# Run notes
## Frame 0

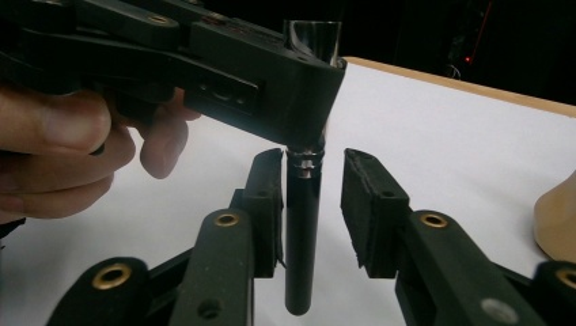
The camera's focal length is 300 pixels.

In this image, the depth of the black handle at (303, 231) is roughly 10.7 cm.
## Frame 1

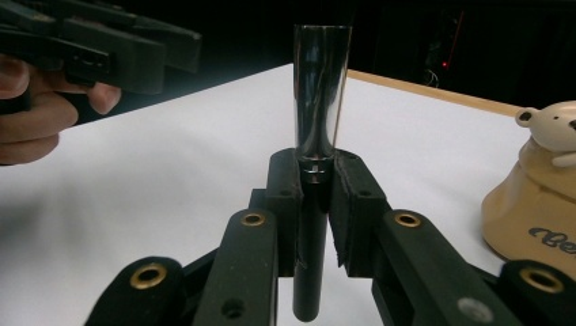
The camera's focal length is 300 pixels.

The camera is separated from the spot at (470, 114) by 36.5 cm.
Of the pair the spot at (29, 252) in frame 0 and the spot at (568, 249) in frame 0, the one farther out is the spot at (29, 252) in frame 0.
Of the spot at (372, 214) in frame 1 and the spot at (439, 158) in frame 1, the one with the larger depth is the spot at (439, 158) in frame 1.
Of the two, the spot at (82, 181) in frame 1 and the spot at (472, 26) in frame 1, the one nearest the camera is the spot at (82, 181) in frame 1.
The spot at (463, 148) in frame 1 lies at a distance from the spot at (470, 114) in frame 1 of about 9.2 cm.
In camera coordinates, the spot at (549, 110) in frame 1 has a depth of 14.1 cm.
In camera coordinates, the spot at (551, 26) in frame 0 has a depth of 124.9 cm.
